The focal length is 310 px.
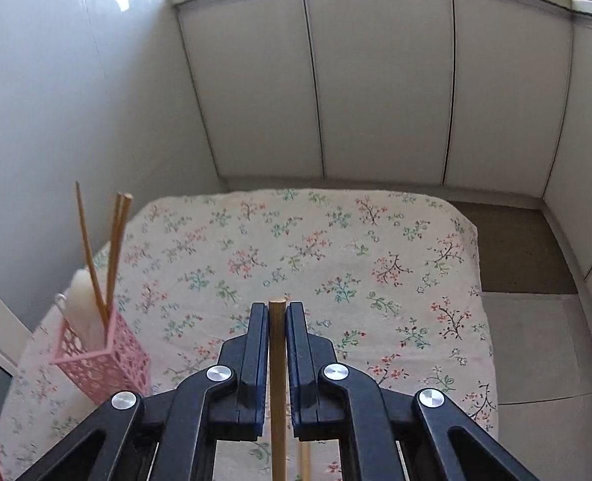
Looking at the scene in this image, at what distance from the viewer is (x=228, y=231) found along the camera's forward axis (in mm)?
494

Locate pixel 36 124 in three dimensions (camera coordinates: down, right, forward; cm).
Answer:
(-22.2, -49.2, 40.2)

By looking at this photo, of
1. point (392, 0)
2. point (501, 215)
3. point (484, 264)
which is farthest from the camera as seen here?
point (501, 215)

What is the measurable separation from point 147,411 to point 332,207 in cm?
45.9

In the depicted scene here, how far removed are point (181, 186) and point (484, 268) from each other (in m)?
0.95

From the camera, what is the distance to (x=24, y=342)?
318mm

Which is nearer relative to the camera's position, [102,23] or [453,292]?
[453,292]

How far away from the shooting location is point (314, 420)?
61 mm

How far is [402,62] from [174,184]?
2.490 ft

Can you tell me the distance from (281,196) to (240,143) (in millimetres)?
570

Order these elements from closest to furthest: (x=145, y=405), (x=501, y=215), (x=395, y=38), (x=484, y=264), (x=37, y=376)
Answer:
1. (x=145, y=405)
2. (x=37, y=376)
3. (x=395, y=38)
4. (x=484, y=264)
5. (x=501, y=215)

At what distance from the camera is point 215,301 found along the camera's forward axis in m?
0.40

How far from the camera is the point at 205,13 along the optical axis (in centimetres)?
71.3

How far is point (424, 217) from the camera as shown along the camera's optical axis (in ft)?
1.51

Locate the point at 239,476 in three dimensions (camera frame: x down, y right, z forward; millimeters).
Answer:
(224, -49, 226)

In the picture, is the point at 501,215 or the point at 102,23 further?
the point at 501,215

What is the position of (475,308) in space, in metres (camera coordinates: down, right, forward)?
(0.085, 0.226, 0.334)

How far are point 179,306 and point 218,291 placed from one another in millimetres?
58

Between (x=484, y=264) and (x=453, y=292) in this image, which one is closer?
(x=453, y=292)

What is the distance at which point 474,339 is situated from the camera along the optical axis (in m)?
0.30

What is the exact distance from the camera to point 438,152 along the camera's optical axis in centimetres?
85.8

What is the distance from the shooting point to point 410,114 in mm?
806

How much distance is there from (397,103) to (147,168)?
72.6 cm
